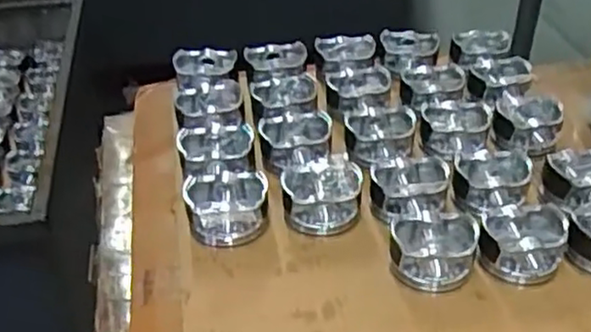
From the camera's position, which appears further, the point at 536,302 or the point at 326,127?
the point at 326,127

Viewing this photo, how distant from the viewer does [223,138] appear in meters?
0.766

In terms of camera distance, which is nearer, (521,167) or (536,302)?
(536,302)

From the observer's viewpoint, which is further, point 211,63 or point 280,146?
point 211,63

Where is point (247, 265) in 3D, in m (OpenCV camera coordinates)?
(-0.046, 0.096, 0.655)

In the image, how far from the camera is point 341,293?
63.0 cm

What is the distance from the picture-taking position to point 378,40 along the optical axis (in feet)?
3.019

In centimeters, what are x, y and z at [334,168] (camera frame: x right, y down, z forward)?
(4.1, 0.2, 70.2)

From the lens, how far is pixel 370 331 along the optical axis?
0.591 m

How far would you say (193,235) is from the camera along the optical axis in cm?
68.2

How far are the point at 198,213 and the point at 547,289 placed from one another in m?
0.342

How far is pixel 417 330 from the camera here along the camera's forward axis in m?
0.587

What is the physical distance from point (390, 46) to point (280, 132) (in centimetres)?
24.9

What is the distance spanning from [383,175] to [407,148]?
77 mm

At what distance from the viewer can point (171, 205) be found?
0.740m

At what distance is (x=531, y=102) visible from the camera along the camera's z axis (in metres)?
0.810

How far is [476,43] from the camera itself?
37.22 inches

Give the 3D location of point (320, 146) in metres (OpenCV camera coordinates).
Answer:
(0.029, -0.023, 0.760)

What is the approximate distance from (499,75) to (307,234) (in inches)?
14.26

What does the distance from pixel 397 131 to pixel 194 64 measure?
28.3 cm

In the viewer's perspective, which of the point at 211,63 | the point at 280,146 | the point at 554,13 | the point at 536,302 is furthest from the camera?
the point at 554,13

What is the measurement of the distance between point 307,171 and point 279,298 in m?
0.153

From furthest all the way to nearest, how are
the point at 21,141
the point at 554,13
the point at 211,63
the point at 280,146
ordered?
1. the point at 554,13
2. the point at 21,141
3. the point at 211,63
4. the point at 280,146
